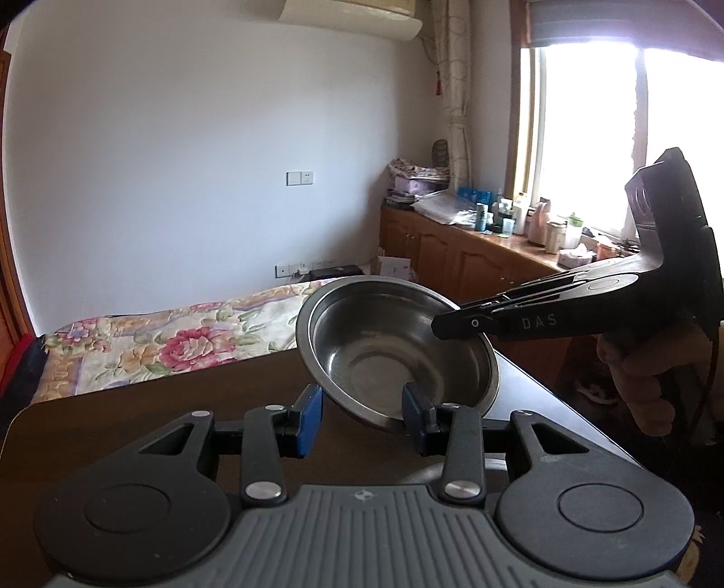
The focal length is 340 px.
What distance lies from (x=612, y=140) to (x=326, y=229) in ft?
5.79

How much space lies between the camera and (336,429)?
1.030ft

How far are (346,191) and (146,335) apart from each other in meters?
1.48

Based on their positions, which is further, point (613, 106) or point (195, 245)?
point (195, 245)

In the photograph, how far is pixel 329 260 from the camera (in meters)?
2.20

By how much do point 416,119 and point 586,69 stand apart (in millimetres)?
1198

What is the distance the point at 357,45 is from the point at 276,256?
1.46 m

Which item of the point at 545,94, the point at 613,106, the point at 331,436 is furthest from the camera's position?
the point at 545,94

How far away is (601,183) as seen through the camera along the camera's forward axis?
1.30 metres

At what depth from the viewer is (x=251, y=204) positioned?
1807mm

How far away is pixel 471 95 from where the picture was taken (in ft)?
5.51

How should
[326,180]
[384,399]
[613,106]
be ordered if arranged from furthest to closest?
1. [326,180]
2. [613,106]
3. [384,399]

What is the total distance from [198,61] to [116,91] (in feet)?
1.60

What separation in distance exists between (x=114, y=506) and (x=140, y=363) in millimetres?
1064

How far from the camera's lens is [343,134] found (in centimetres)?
185.9

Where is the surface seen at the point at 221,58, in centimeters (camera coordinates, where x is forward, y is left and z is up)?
(132.3, 78.6, 139.6)

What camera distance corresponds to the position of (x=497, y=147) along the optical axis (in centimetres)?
166.7

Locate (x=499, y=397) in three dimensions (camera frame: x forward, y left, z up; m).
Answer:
(0.367, -0.157, -0.099)

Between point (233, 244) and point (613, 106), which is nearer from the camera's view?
point (613, 106)

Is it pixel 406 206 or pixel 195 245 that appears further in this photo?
pixel 406 206

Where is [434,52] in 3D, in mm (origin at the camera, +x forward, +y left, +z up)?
(1752, -467, 1777)

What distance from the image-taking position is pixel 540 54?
1.27 metres

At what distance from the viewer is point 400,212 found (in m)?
2.03
